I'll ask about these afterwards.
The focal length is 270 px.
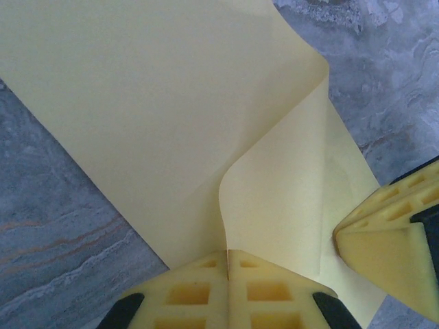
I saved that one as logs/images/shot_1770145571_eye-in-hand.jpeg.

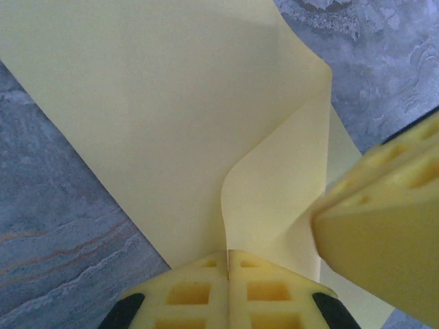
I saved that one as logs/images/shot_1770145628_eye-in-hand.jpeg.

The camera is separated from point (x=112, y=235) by 0.080 m.
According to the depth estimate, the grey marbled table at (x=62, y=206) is 0.075 m from the camera.
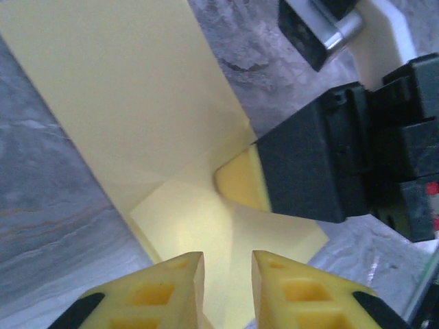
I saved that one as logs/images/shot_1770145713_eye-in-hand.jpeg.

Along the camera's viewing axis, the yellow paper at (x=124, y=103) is 0.138 m out.
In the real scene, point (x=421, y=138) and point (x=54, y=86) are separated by 0.153 m, point to point.
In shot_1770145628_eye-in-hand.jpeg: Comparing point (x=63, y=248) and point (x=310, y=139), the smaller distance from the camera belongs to point (x=63, y=248).
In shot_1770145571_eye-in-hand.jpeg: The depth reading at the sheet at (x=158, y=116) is 0.088 m.
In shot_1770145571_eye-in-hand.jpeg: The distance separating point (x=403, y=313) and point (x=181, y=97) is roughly 0.155 m.
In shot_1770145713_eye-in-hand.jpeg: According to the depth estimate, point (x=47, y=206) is 0.117 m from the camera.
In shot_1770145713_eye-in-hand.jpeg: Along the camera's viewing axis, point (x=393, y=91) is 0.106 m out.
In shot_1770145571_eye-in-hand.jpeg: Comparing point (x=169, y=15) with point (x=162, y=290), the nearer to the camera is point (x=162, y=290).
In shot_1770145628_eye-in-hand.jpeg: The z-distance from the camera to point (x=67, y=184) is 0.076 m.
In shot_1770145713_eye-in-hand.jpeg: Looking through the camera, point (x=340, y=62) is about 0.241 m away.
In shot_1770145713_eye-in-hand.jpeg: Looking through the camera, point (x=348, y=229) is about 0.228 m away.
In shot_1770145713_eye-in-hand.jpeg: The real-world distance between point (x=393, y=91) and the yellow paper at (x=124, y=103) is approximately 0.123 m.
